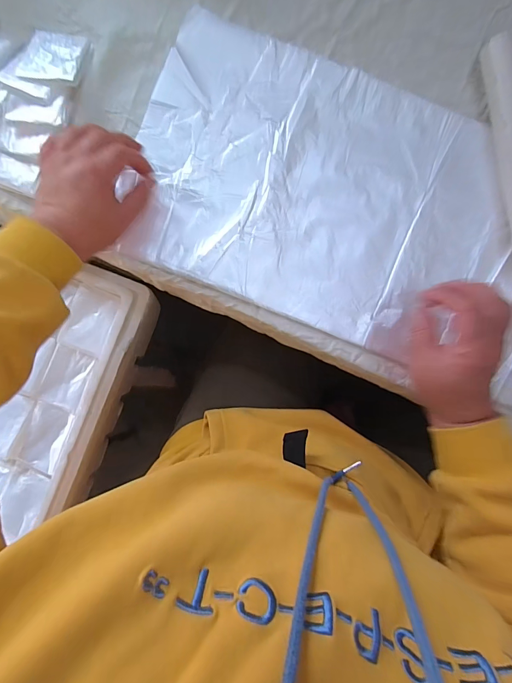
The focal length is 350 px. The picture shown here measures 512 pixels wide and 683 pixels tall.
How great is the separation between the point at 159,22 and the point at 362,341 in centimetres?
45.1

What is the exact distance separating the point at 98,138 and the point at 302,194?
0.223 m

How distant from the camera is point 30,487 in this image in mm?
476

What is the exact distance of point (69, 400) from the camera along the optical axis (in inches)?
18.49

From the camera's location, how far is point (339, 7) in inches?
17.03

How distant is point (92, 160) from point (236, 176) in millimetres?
158

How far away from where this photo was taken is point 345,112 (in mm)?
417

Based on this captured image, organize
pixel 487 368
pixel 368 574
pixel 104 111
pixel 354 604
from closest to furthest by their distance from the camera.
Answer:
pixel 354 604, pixel 368 574, pixel 487 368, pixel 104 111

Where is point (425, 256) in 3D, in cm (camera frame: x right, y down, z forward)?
(19.8, -10.0, 41.4)

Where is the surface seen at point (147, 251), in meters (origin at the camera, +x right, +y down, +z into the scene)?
(-0.127, -0.105, 0.399)

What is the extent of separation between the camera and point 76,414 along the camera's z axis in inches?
18.33

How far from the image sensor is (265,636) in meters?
0.170

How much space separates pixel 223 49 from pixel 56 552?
0.520m

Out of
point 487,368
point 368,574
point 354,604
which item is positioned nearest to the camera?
point 354,604

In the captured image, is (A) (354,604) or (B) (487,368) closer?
(A) (354,604)

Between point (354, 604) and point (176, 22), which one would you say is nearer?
point (354, 604)

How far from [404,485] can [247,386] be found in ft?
0.804

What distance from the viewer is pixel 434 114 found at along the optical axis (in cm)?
42.4

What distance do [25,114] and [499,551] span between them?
63.7 cm

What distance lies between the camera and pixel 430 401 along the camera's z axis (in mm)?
354

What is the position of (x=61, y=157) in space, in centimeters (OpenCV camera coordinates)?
(-18.5, -17.4, 32.4)

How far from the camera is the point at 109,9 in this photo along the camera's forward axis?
41.4 cm

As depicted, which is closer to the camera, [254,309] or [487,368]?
[487,368]
